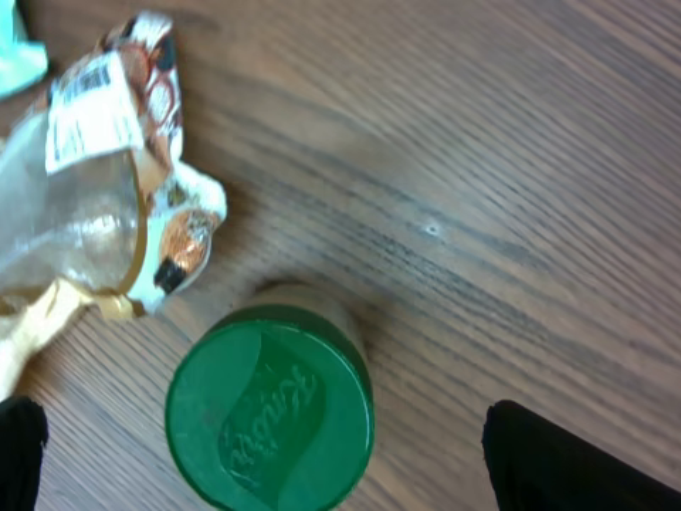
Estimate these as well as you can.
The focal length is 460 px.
To line up on the white barcode label, the camera view shows the gripper should go up.
The TCP must translate sideways to align with the white barcode label, by 74 mm to the left.
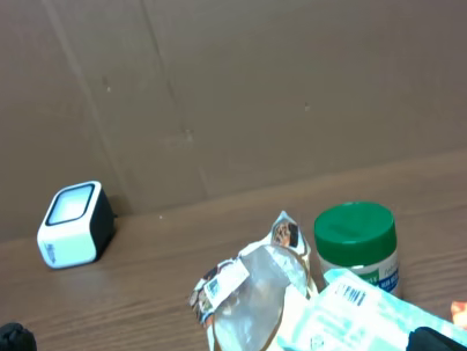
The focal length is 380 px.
The TCP must translate sideways to align with the white barcode label at column 232, row 276, by 3 mm to the right.
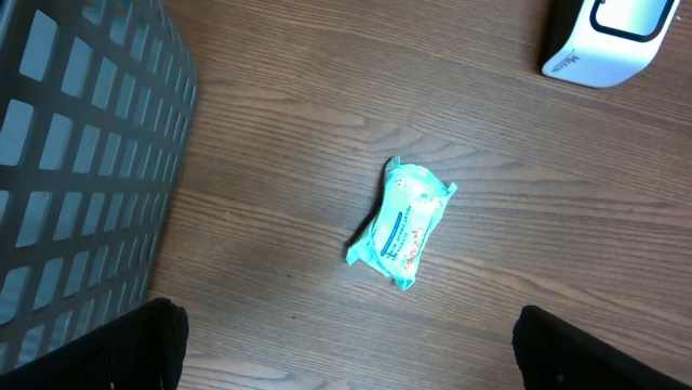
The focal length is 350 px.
The TCP must translate sideways to align with the teal packet, by 40 mm to the right.
